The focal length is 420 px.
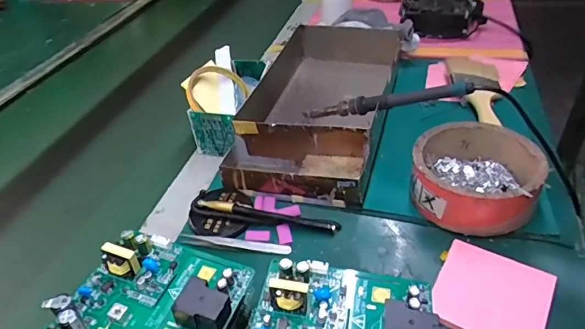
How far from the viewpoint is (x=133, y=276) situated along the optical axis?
1.026 feet

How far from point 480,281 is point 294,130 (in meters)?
0.233

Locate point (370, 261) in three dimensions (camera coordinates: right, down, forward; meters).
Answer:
(0.075, 0.093, 0.406)

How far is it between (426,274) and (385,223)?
0.067m

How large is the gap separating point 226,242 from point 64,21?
0.873 m

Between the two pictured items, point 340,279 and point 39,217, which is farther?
point 39,217

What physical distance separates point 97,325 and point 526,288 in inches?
13.29

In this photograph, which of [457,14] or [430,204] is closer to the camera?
[430,204]

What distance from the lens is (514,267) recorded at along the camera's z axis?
0.373 meters

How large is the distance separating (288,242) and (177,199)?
0.150 m

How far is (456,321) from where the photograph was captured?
340mm

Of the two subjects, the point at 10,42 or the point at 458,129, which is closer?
the point at 458,129

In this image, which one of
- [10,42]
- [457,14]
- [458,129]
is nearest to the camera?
[458,129]

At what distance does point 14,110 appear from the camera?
72.0 centimetres

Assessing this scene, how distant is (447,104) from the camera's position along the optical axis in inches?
23.08

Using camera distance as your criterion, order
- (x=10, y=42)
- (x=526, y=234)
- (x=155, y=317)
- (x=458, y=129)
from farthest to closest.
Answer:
1. (x=10, y=42)
2. (x=458, y=129)
3. (x=526, y=234)
4. (x=155, y=317)

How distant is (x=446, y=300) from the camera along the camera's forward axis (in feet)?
1.157

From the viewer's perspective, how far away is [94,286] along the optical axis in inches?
12.11

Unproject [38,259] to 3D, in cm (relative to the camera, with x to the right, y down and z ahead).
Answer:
(-27.4, 10.2, 45.7)

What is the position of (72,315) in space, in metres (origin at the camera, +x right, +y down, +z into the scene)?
(-0.140, 0.096, 0.270)

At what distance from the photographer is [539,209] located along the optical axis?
0.412 m

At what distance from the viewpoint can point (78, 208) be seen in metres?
0.513

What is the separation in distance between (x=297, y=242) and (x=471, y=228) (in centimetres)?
16.8
